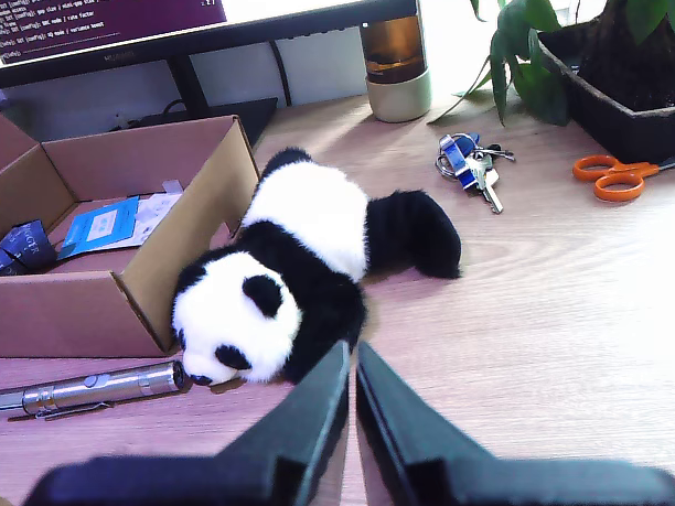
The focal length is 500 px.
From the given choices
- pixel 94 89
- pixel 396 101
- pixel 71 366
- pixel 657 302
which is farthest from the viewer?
pixel 94 89

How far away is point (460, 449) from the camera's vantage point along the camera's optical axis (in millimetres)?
80

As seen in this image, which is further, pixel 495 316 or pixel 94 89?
pixel 94 89

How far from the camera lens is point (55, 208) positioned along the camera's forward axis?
497 mm

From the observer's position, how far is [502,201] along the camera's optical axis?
376 millimetres

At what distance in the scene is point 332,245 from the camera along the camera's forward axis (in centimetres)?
30.5

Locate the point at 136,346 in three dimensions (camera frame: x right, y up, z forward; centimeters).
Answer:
(-12.8, -6.0, 32.3)

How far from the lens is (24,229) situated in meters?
0.421

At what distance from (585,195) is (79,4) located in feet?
1.589

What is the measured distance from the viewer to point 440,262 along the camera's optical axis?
323 millimetres

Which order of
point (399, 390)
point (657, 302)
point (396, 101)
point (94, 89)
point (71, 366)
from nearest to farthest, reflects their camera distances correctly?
point (399, 390), point (657, 302), point (71, 366), point (396, 101), point (94, 89)

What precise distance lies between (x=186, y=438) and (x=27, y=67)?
46.1cm

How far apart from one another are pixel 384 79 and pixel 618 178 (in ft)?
0.818

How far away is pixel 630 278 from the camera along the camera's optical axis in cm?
28.8

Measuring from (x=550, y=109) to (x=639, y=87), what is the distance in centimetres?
7.2

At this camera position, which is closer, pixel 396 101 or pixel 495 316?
pixel 495 316

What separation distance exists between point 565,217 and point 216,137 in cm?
29.7

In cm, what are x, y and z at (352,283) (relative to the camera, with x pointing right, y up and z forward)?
(0.9, -1.9, 30.9)

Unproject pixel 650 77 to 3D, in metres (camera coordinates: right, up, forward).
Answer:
(0.251, 0.141, 0.401)

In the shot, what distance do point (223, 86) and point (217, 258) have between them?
15.99 inches

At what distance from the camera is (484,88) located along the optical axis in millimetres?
534

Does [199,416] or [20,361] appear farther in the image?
[20,361]

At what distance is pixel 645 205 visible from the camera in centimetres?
33.6
